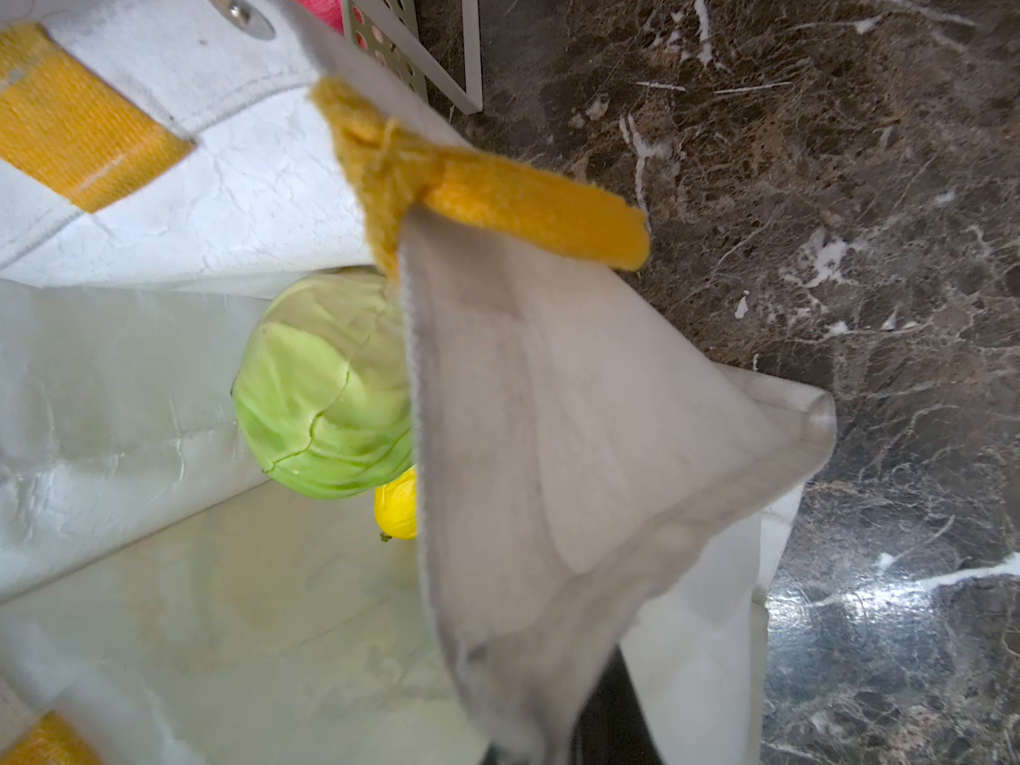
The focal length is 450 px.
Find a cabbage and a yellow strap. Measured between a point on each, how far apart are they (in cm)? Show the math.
Cabbage: pixel (320, 385), depth ≈ 17.0 cm
Yellow strap: pixel (111, 164), depth ≈ 11.4 cm
Difference across the image ≈ 5.8 cm
Depth difference = 17.0 − 11.4 = 5.6 cm
Total distance = √(difference across the image² + depth difference²) = √(5.8² + 5.6²) = 8.1 cm
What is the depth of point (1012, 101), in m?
0.211
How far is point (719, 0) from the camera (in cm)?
25.9
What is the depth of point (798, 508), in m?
0.242
